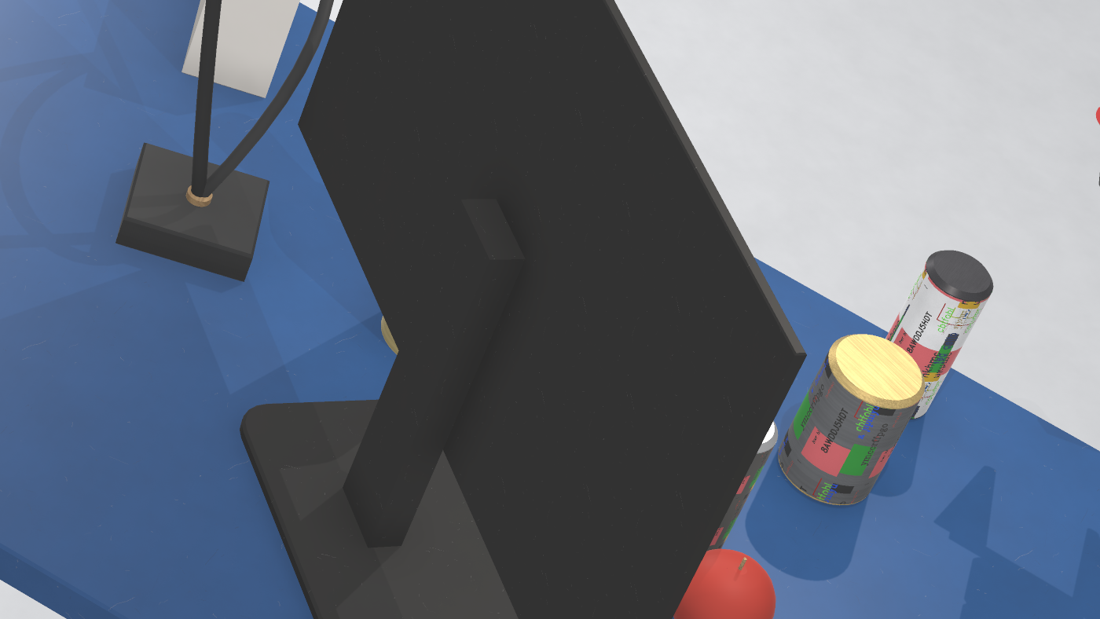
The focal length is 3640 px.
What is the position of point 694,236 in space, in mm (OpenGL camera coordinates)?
(83, 42, -2100)

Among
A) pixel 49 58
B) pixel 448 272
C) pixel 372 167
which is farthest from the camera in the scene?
pixel 49 58

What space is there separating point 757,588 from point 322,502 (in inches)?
11.79

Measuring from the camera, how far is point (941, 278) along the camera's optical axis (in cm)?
265.5

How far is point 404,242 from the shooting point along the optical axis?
2444 mm

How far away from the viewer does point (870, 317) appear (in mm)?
3806

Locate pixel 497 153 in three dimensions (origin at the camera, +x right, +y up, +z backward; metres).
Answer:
(-0.033, 0.099, -2.319)

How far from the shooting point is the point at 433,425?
93.43 inches

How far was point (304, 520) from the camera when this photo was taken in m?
2.44

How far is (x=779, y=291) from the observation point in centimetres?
280.3

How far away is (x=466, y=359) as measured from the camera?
2.34 metres

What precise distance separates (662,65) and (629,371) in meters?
1.87

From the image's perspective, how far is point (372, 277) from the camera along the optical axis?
2491mm

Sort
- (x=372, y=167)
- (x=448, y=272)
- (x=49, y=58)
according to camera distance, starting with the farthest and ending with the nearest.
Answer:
1. (x=49, y=58)
2. (x=372, y=167)
3. (x=448, y=272)

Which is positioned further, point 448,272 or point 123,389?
point 123,389

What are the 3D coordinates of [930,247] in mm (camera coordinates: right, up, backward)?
(411, 67, -3928)

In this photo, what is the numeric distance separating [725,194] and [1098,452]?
114.2 cm

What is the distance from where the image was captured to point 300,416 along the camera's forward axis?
2.52m

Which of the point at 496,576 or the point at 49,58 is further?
the point at 49,58

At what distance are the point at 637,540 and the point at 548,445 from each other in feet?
0.40

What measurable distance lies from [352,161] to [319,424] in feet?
0.60

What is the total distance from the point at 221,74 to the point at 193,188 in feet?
0.57
